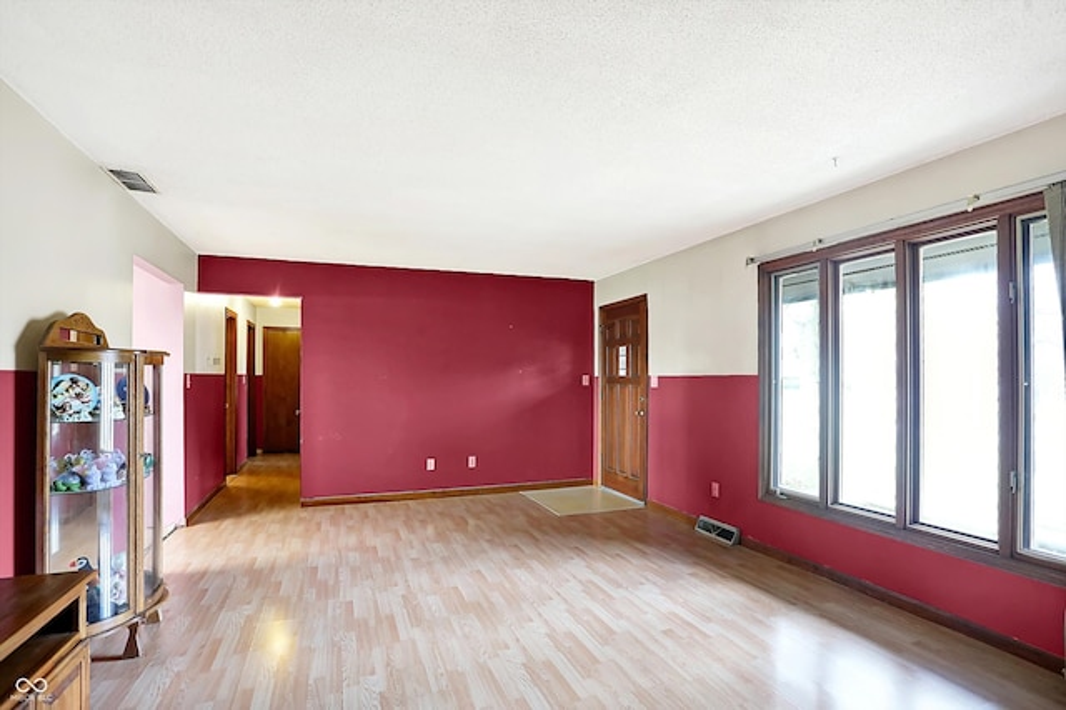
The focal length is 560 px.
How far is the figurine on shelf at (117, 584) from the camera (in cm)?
268.0
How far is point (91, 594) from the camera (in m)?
2.555
